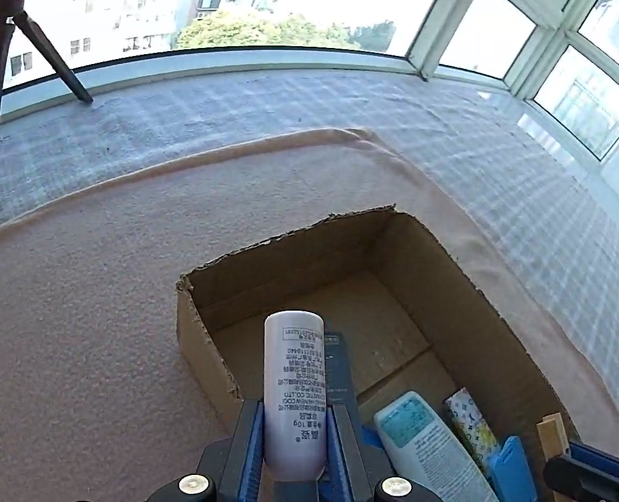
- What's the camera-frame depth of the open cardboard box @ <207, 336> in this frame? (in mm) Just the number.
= 153
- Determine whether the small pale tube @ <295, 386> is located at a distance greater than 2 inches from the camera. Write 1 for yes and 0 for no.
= 1
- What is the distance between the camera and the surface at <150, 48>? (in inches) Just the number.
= 16.7
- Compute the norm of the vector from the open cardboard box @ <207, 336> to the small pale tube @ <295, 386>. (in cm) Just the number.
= 5.9
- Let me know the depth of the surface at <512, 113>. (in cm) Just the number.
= 95.9
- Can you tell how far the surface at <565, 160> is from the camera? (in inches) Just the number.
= 35.1
